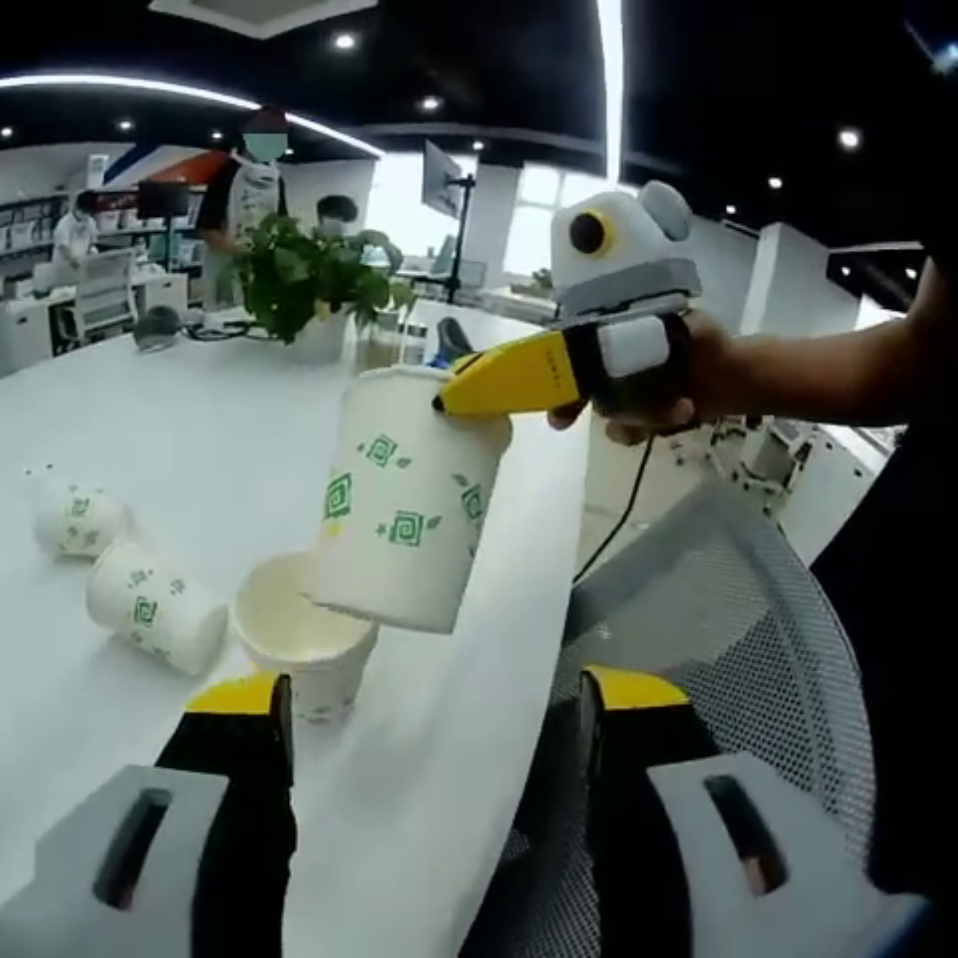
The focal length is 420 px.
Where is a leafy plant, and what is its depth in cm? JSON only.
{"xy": [296, 274], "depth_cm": 64.5}
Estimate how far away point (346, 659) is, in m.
0.172
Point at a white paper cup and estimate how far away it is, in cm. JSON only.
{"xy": [416, 468], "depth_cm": 13.6}
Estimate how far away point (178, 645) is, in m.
0.203
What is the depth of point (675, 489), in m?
2.380
